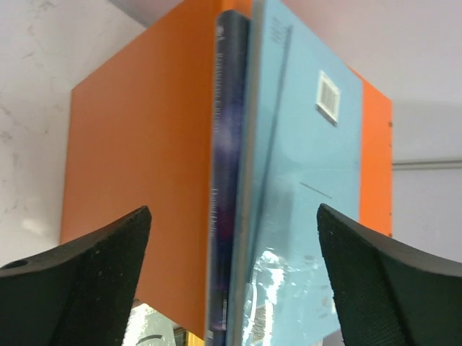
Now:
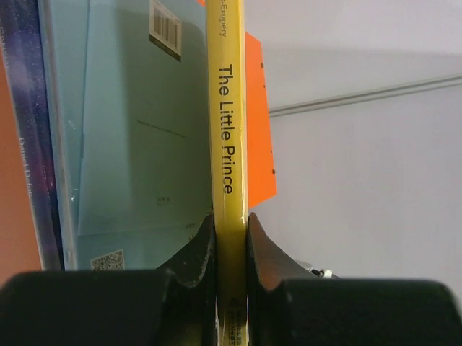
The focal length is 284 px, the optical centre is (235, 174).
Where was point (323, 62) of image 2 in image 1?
[450, 121]
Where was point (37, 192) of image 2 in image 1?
[218, 236]
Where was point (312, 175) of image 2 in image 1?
[420, 242]
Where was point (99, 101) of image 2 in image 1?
[277, 165]
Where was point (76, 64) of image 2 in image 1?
[268, 133]
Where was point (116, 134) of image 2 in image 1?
[284, 194]
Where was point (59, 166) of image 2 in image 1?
[242, 218]
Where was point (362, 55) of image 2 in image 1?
out of view
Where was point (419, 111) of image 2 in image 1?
out of view
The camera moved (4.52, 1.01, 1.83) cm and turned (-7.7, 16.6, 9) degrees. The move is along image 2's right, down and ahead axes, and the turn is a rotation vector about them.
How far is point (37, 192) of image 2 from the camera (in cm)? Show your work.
Match in image 1: (218, 236)
Lens distortion: small
Corrected for the turn = (218, 236) rotated by (7.7, -16.6, -9) degrees = (141, 208)
Shift in x = 141 - 37 = 104 px
Pixels from centre = 141 - 235 = -94 px
Depth = (focal length · move right - pixels from centre · move ahead) / shift = (284 · 4.52 - (-94) · 1.83) / 104 = (1283.68 - (-172.02)) / 104 = 1455.7 / 104 = 14.0 cm
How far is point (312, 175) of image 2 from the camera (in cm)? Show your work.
Match in image 1: (420, 242)
Lens distortion: small
Corrected for the turn = (420, 242) rotated by (7.7, -16.6, -9) degrees = (321, 177)
Shift in x = 321 - 312 = 9 px, too small to triangulate
Estimated depth ≈ 101.1 cm
